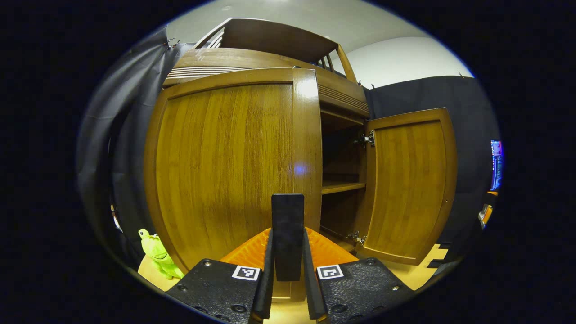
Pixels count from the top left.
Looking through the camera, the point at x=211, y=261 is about 58 mm away.
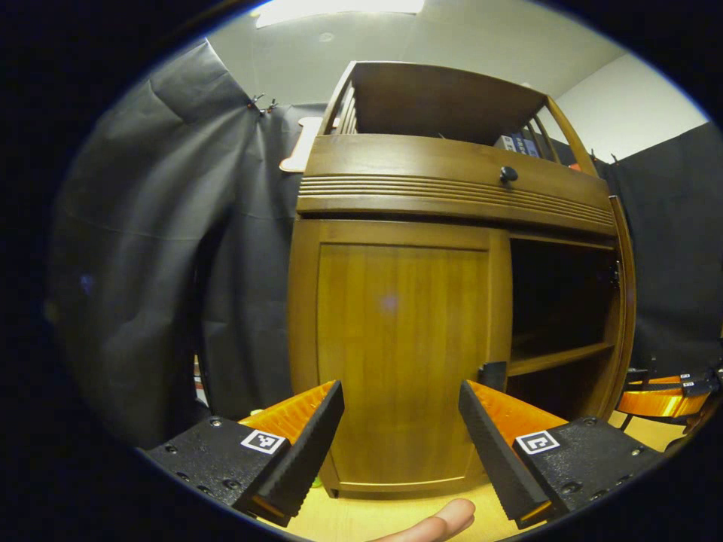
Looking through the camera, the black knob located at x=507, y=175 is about 259 mm away.
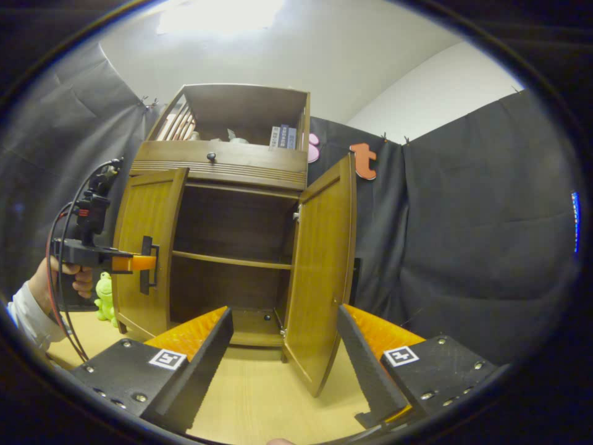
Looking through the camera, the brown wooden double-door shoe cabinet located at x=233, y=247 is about 811 mm away.
